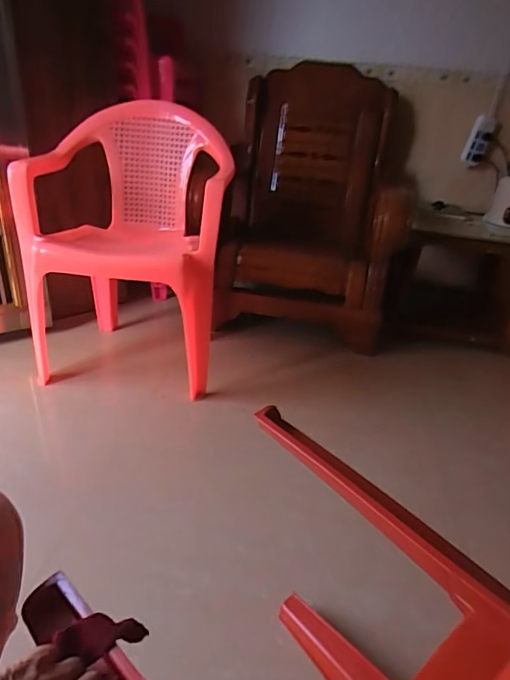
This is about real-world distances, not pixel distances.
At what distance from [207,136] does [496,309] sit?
3.687 ft

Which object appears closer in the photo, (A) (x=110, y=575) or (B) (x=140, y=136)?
(A) (x=110, y=575)

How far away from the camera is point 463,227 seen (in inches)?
63.00

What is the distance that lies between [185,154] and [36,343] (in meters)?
0.70

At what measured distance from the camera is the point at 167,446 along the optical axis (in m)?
1.18

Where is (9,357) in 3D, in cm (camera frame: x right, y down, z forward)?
(-77.3, 5.4, 143.7)

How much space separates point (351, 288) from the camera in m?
1.47

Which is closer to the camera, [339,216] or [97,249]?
[97,249]

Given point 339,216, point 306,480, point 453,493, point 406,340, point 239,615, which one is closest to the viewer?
point 239,615

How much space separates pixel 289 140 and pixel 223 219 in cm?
44.9

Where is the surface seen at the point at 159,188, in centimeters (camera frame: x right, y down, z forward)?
(-30.6, -48.8, 146.8)

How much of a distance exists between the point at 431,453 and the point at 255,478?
0.73m

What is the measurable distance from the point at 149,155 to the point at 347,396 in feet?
3.11

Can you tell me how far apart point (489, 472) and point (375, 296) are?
668 millimetres

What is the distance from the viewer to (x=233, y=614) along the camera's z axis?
0.78m

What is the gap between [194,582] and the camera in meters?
0.83

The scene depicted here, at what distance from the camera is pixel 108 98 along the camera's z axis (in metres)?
1.66

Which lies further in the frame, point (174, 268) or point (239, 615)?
point (174, 268)

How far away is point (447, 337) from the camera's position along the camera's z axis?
1612 mm

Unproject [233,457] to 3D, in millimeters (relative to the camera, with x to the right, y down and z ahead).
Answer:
(-53, 287, 1108)

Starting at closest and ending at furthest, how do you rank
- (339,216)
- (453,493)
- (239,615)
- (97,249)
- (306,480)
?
1. (239,615)
2. (306,480)
3. (97,249)
4. (453,493)
5. (339,216)

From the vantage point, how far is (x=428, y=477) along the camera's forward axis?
1468 mm

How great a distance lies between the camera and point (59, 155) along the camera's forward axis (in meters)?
1.26
